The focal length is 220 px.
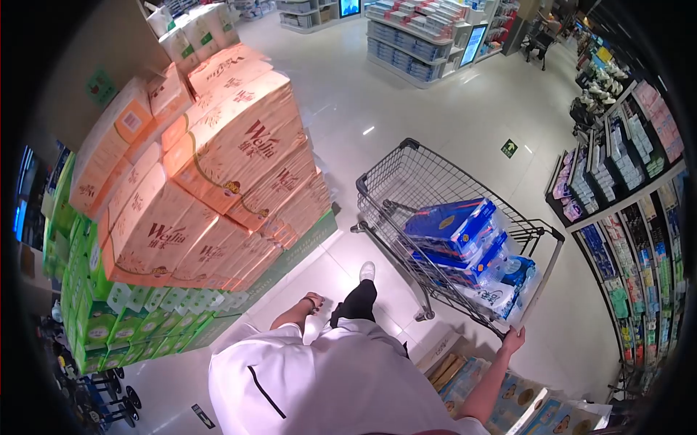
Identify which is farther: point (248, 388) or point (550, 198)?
point (550, 198)

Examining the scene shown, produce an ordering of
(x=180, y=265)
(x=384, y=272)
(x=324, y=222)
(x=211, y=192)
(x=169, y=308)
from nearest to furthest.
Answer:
(x=211, y=192)
(x=180, y=265)
(x=169, y=308)
(x=324, y=222)
(x=384, y=272)

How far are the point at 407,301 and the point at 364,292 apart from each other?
12.46 inches

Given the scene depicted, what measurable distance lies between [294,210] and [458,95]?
7.448 feet

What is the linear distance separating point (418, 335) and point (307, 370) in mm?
1421

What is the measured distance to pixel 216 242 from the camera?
619mm

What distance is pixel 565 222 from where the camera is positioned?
1540 mm

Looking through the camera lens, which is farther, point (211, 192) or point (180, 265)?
point (180, 265)

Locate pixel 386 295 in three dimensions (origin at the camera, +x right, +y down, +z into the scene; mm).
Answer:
(200, 461, 1446)

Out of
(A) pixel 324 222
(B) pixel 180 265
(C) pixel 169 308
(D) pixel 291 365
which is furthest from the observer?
(A) pixel 324 222

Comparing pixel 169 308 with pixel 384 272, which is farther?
pixel 384 272

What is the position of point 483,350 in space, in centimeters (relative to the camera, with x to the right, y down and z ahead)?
(95.1, 92.1, 128.9)

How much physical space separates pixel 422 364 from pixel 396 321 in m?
0.370

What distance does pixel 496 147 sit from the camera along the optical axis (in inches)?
73.52

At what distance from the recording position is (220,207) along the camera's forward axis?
0.530 metres

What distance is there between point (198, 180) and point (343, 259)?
4.039 ft

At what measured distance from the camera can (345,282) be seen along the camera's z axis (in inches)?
58.75

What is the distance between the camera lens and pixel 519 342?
499 millimetres

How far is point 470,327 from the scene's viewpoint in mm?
1413

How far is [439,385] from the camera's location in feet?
3.228

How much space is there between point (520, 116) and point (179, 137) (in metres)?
2.888

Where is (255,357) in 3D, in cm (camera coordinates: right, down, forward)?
(-12.0, 15.5, 21.4)

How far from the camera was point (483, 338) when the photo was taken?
141.0 cm
